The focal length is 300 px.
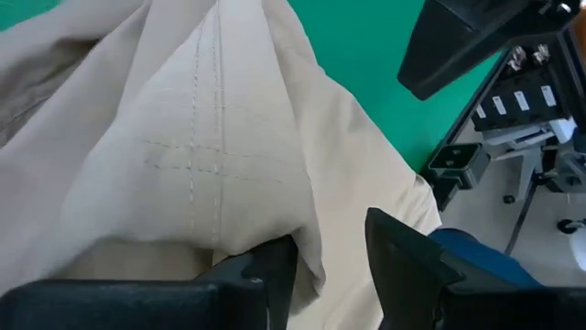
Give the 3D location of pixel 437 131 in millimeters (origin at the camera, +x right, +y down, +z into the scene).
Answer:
(169, -43, 352)

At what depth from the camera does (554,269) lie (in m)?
2.382

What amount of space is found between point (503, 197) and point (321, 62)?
2.318 metres

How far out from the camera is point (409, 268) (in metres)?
0.069

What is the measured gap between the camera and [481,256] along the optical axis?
635 mm

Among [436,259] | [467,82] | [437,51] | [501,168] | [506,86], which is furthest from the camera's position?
[501,168]

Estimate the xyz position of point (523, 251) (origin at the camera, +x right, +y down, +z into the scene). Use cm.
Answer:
(169.0, 62.2, 217.7)

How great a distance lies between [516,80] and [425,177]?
446 millimetres

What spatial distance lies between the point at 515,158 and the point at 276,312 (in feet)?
8.630

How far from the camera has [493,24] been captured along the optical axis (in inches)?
4.88

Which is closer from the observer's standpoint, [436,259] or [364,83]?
[436,259]

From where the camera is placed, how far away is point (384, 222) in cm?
8.8

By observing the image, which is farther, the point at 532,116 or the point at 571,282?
the point at 571,282

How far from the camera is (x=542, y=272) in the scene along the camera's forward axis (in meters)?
2.295

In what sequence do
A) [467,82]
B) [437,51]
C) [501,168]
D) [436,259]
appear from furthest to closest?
[501,168]
[467,82]
[437,51]
[436,259]

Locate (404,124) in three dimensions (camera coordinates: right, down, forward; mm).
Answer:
(118, -47, 322)

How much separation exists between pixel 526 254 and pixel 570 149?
959 mm

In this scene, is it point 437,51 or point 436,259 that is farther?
point 437,51

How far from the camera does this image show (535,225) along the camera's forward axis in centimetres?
227.3

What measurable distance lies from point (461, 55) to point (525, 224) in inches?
106.00

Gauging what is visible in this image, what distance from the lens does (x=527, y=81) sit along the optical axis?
583 mm

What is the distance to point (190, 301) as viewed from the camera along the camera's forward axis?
0.036 m

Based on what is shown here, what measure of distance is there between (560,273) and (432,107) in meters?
3.057
